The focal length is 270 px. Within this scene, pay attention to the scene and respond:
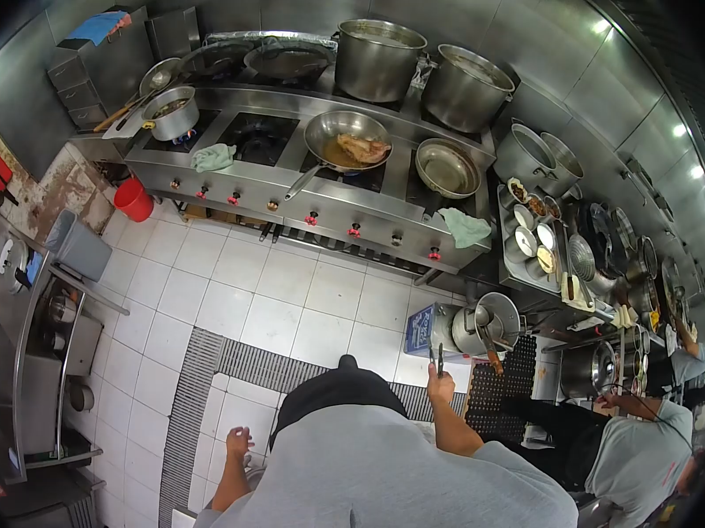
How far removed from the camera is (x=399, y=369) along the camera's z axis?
147.6 cm

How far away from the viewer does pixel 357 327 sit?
1.535 meters

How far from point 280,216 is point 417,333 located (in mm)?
917

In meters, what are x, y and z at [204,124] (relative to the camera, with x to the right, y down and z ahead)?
(-0.672, -0.661, 0.997)

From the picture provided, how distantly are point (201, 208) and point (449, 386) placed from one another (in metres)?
1.578

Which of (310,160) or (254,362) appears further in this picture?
(254,362)

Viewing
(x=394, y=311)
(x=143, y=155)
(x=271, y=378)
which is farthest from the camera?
(x=394, y=311)

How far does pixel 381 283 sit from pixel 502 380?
1.110 metres

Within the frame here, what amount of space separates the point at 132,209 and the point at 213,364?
120.4 cm

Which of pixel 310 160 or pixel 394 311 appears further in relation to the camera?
pixel 394 311

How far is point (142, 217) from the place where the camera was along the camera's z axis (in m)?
1.501

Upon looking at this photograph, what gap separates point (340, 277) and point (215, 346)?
862mm

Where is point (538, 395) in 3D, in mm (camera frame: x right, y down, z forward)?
(1422, 963, 1508)

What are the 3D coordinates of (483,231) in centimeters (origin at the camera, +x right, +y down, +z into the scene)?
(49.6, -12.6, 93.8)

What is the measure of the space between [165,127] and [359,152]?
0.828 meters

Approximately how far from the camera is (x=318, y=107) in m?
1.121

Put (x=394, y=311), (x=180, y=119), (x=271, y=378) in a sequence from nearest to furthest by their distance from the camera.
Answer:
1. (x=180, y=119)
2. (x=271, y=378)
3. (x=394, y=311)

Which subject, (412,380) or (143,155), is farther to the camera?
(412,380)

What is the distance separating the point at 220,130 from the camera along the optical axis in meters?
0.992

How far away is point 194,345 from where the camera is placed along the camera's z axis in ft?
4.417

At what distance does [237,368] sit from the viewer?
135.7 cm

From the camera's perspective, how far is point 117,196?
1.335 metres

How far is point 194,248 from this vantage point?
156.1cm
